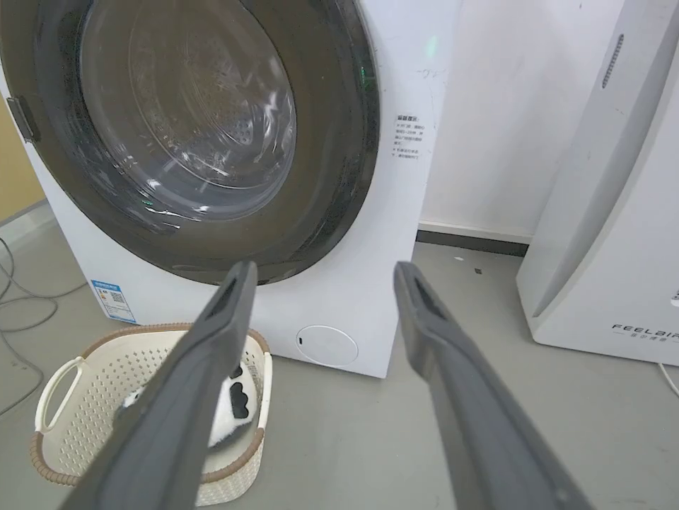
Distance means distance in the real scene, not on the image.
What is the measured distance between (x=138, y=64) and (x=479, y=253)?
3.027ft

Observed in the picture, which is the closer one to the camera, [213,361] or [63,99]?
[213,361]

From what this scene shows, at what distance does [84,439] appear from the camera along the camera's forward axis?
1.587 ft

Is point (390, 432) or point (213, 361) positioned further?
point (390, 432)

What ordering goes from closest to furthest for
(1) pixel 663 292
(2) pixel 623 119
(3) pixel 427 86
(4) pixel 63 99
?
(3) pixel 427 86 → (4) pixel 63 99 → (2) pixel 623 119 → (1) pixel 663 292

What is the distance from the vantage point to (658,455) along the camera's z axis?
579 millimetres

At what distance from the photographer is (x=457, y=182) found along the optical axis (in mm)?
920

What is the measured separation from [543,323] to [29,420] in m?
0.99

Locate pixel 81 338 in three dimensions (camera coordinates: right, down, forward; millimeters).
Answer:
(-565, 184, 723)

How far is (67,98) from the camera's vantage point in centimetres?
43.5

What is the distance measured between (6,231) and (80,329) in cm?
54.1

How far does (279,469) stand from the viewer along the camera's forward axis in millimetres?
542

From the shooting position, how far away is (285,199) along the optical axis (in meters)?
0.44

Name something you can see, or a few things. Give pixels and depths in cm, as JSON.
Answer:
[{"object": "door", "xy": [334, 142], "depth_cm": 37.4}]

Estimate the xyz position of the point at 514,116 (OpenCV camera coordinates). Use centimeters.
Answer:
(39.5, -31.3, 80.1)

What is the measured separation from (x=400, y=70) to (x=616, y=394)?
72.3 cm

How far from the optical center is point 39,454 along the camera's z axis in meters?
0.39

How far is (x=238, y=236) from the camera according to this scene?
0.49 metres
